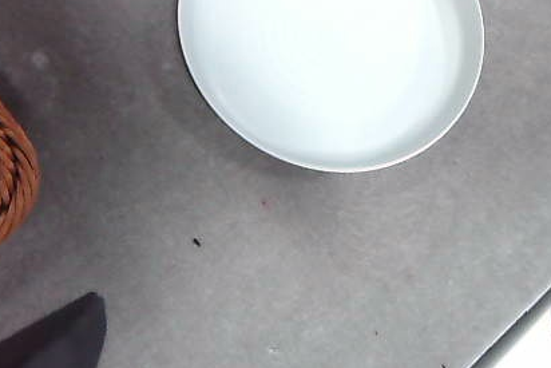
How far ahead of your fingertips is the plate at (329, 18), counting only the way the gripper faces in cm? 28.5 centimetres
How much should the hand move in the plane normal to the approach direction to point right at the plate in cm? left: 0.3 centimetres, then up: 2.1 centimetres
